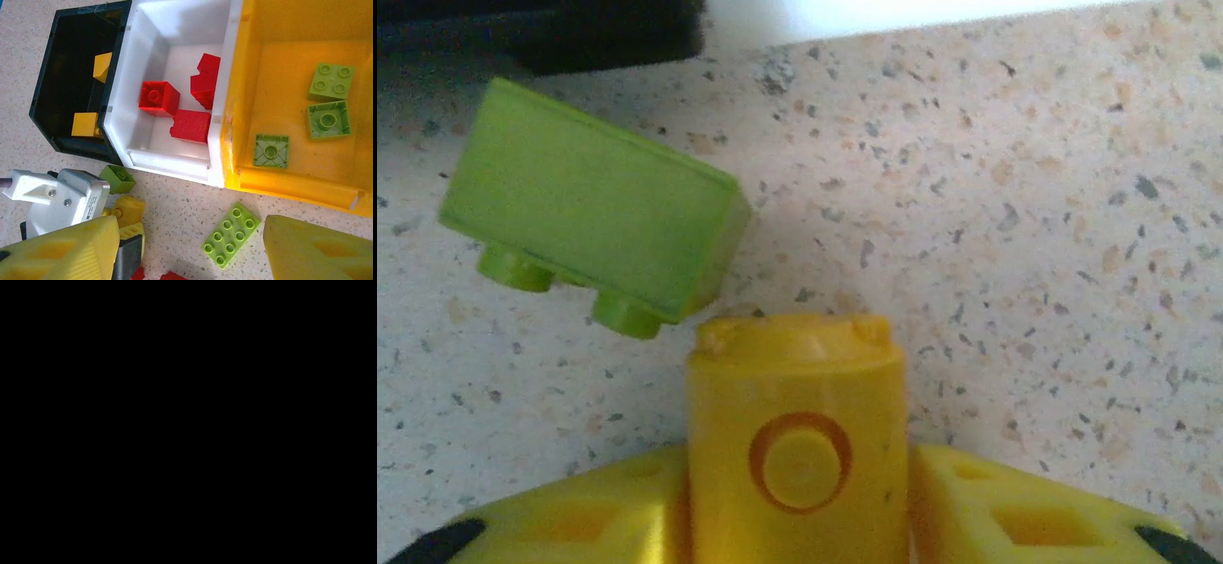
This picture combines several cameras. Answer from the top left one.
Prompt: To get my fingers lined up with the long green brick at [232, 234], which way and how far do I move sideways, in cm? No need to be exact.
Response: right 4 cm

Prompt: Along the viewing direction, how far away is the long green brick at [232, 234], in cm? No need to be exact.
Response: 23 cm

